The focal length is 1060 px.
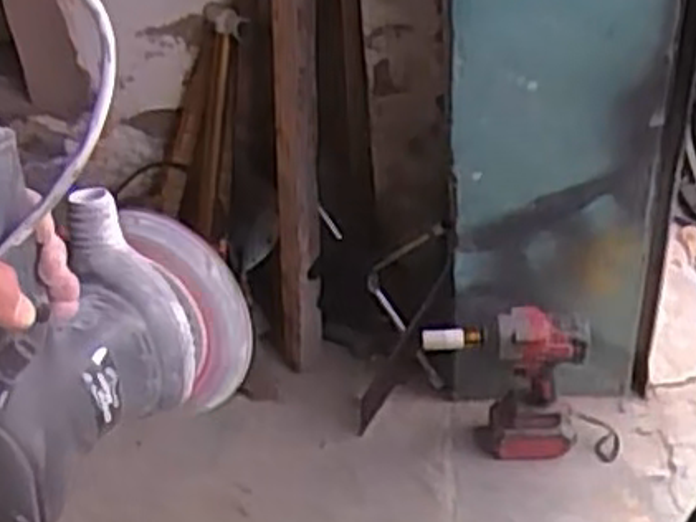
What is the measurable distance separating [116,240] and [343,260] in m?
1.218

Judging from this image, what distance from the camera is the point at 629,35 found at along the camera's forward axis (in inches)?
54.00

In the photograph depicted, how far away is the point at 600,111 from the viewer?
1.460m

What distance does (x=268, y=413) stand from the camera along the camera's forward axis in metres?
1.808

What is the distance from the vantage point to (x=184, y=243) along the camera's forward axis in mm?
651

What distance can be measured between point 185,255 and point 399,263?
3.751 feet

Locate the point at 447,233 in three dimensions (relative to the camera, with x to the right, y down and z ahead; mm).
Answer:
(149, -41, 1629)

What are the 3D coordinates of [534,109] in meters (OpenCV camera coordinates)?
(0.251, -0.205, 1.466)

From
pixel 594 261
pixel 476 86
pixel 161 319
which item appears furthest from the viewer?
pixel 594 261

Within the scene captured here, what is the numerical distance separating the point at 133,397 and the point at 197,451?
45.97 inches

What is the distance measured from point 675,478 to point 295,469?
596 mm

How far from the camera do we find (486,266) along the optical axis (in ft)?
5.338

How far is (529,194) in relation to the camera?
1.535 m

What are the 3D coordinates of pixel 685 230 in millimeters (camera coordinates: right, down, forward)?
(662, -61, 2172)

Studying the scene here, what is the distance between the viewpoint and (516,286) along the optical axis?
1.649 metres

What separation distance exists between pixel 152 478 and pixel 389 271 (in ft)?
1.732

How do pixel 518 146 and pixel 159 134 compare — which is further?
pixel 159 134

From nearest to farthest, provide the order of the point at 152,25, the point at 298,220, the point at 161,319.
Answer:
the point at 161,319 < the point at 298,220 < the point at 152,25

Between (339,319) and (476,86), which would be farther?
(339,319)

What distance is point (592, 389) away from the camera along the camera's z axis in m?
1.801

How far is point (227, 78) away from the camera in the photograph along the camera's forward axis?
74.88 inches

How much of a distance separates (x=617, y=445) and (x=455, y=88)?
664mm

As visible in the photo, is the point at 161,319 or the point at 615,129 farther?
the point at 615,129
